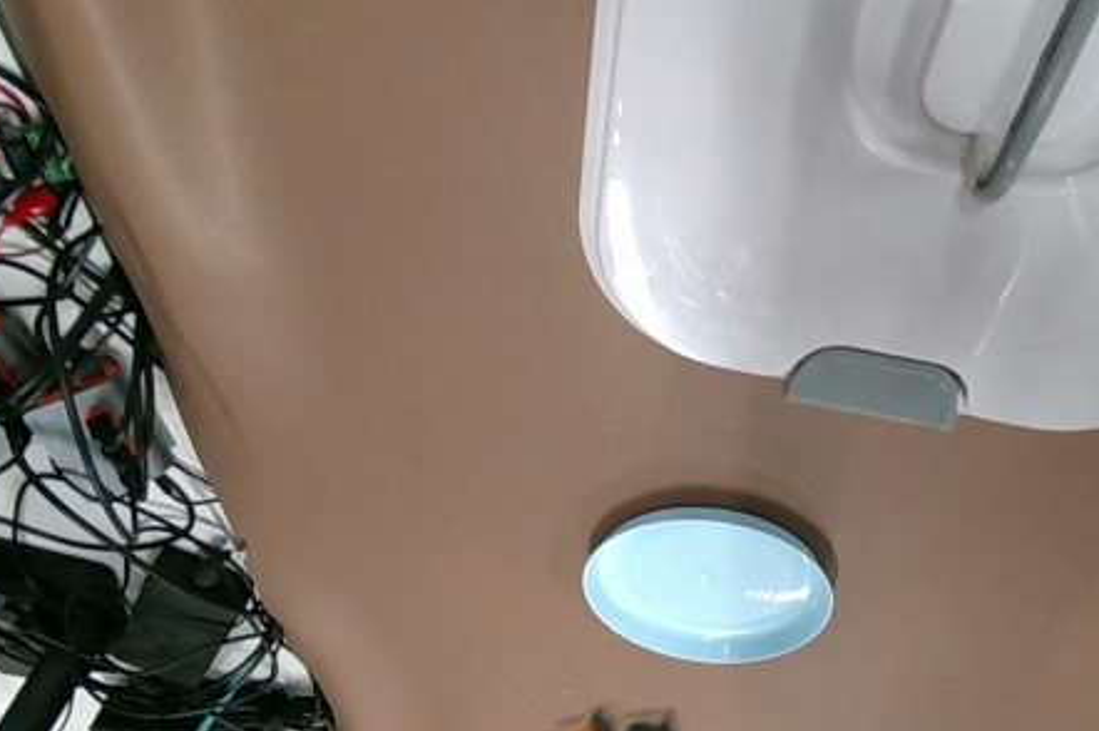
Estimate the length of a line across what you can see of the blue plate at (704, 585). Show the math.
True size ~ 18.0 cm
Edge pixels: (585, 585), (829, 585)
Size in pixels = 829 - 585 = 244 px
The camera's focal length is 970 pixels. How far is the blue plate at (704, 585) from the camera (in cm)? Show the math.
Distance from the camera = focal length * true size / size in pixels = 970 * 18.0 / 244 = 71.6 cm
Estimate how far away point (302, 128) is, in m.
0.487
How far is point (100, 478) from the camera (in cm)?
69.7
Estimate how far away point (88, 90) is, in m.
0.487
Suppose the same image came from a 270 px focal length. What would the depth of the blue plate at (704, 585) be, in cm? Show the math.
Distance from the camera = focal length * true size / size in pixels = 270 * 18.0 / 244 = 19.9 cm
